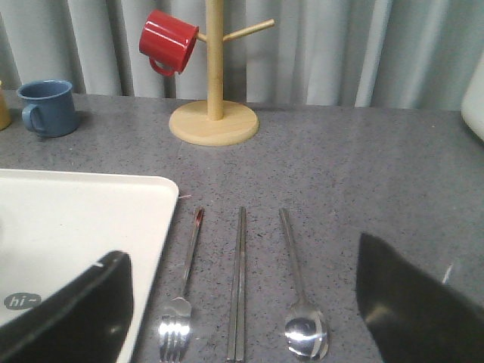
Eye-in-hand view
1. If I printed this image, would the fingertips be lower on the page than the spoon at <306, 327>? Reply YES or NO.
NO.
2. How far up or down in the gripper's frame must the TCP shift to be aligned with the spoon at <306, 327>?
Go 16.4 centimeters down.
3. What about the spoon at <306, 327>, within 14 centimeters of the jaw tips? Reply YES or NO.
NO
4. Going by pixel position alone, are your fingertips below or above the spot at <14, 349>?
In the photo, the fingertips are above the spot at <14, 349>.
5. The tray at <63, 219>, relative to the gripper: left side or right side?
Going by the photo, left.
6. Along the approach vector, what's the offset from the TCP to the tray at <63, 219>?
27.4 centimeters in the pointing direction.
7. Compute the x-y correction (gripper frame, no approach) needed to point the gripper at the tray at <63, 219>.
Go 20.2 centimeters left and 12.5 centimeters down.
